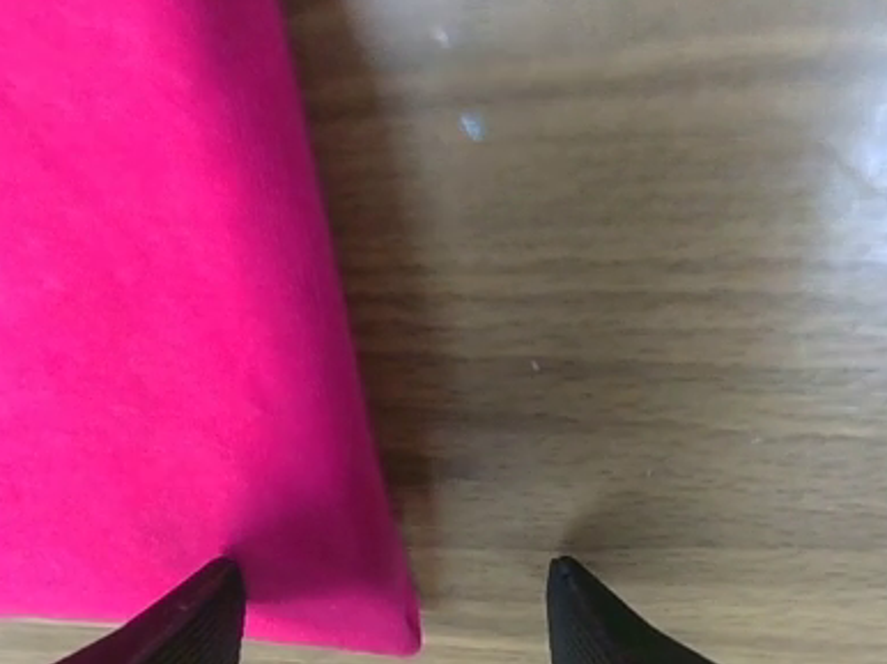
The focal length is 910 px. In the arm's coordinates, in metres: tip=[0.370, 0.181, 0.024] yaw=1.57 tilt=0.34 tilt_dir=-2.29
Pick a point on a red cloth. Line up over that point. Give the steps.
Red cloth: at (19, 359)
Spot straight below the gripper: (393, 567)
Gap right in the picture ~ -0.060 m
Gap up in the picture ~ 0.033 m
Picture right, in the arm's axes = (cos(yaw), sin(yaw)) = (cos(1.57), sin(1.57)) = (0.001, 1.000)
Picture up, in the arm's axes = (-sin(yaw), cos(yaw)) = (-1.000, 0.001)
Move = gap right * picture right + gap up * picture up = -0.060 * (0.001, 1.000) + 0.033 * (-1.000, 0.001) = (-0.033, -0.060) m
New position = tip + move = (0.370, 0.181) + (-0.033, -0.060) = (0.337, 0.121) m
Distance to move = sqrt((-0.033)**2 + (-0.060)**2) = 0.068 m
Lined up before moving (within 0.02 m)? 0.068 >= 0.02, so no
